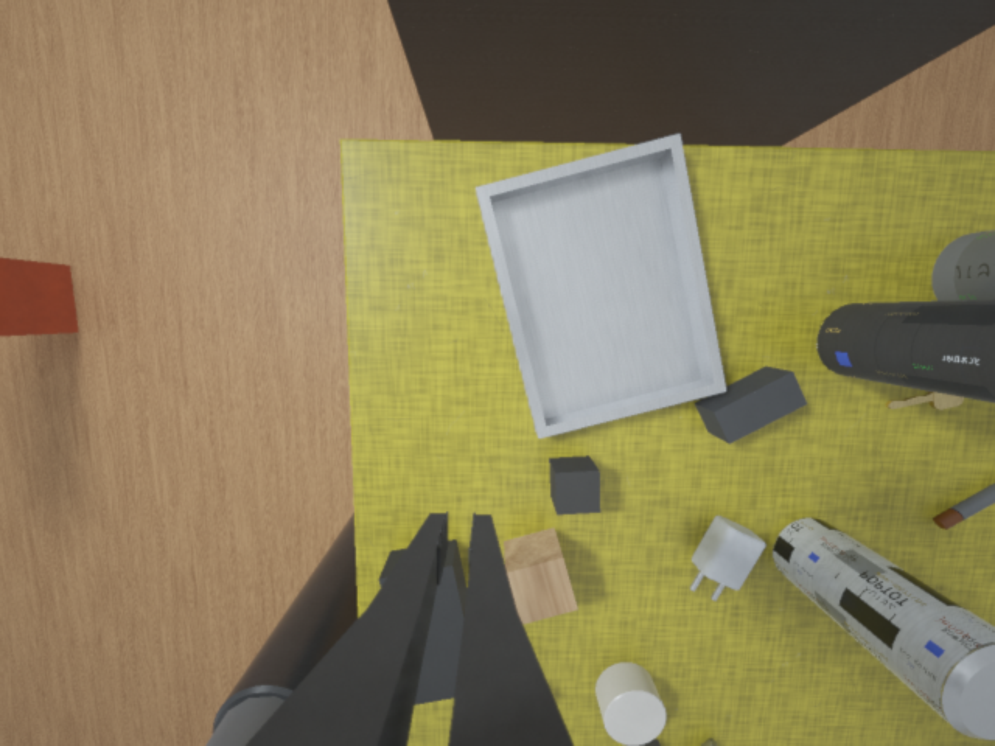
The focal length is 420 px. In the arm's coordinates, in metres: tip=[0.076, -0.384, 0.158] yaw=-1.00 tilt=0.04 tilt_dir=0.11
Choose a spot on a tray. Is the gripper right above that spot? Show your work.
Tray: at (603, 286)
Where the gripper would land: (477, 406)
Offset right in the image ≈ 0.088 m
Offset up in the image ≈ 0.091 m
Image right, in the arm's axes = (cos(yaw), sin(yaw)) = (cos(-1.00), sin(-1.00)) = (0.540, -0.841)
Image up, in the arm's axes = (-sin(yaw), cos(yaw)) = (0.841, 0.540)
Move = offset right × image right + offset up × image up = 0.088 × (0.540, -0.841) + 0.091 × (0.841, 0.540) = (0.124, -0.025) m
Goal = tip + move = (0.076, -0.384) + (0.124, -0.025) = (0.200, -0.409) m
Length of the move = √(0.124² + (-0.025)²) = 0.126 m
Lined up (within 0.02 m)? 0.126 ≥ 0.02, so no
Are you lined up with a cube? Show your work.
Cube: at (574, 485)
Where the gripper would land: (477, 406)
Offset right in the image ≈ 0.069 m
Offset up in the image ≈ -0.047 m
Image right, in the arm's axes = (cos(yaw), sin(yaw)) = (cos(-1.00), sin(-1.00)) = (0.540, -0.841)
Image up, in the arm's axes = (-sin(yaw), cos(yaw)) = (0.841, 0.540)
Move = offset right × image right + offset up × image up = 0.069 × (0.540, -0.841) + (-0.047) × (0.841, 0.540) = (-0.002, -0.083) m
Goal = tip + move = (0.076, -0.384) + (-0.002, -0.083) = (0.074, -0.467) m
Length of the move = √((-0.002)² + (-0.083)²) = 0.083 m
Lined up (within 0.02 m)? 0.083 ≥ 0.02, so no
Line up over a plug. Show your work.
Plug: at (726, 555)
Where the gripper would land: (477, 406)
Offset right in the image ≈ 0.185 m
Offset up in the image ≈ -0.099 m
Image right, in the arm's axes = (cos(yaw), sin(yaw)) = (cos(-1.00), sin(-1.00)) = (0.540, -0.841)
Image up, in the arm's axes = (-sin(yaw), cos(yaw)) = (0.841, 0.540)
Move = offset right × image right + offset up × image up = 0.185 × (0.540, -0.841) + (-0.099) × (0.841, 0.540) = (0.017, -0.209) m
Goal = tip + move = (0.076, -0.384) + (0.017, -0.209) = (0.093, -0.593) m
Length of the move = √(0.017² + (-0.209)²) = 0.210 m
Already lined up (within 0.02 m)? 0.210 ≥ 0.02, so no
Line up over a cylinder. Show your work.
Cylinder: at (630, 704)
Where the gripper would land: (477, 406)
Offset right in the image ≈ 0.122 m
Offset up in the image ≈ -0.222 m
Image right, in the arm's axes = (cos(yaw), sin(yaw)) = (cos(-1.00), sin(-1.00)) = (0.540, -0.841)
Image up, in the arm's axes = (-sin(yaw), cos(yaw)) = (0.841, 0.540)
Move = offset right × image right + offset up × image up = 0.122 × (0.540, -0.841) + (-0.222) × (0.841, 0.540) = (-0.121, -0.222) m
Goal = tip + move = (0.076, -0.384) + (-0.121, -0.222) = (-0.045, -0.606) m
Length of the move = √((-0.121)² + (-0.222)²) = 0.253 m
Already lined up (within 0.02 m)? 0.253 ≥ 0.02, so no
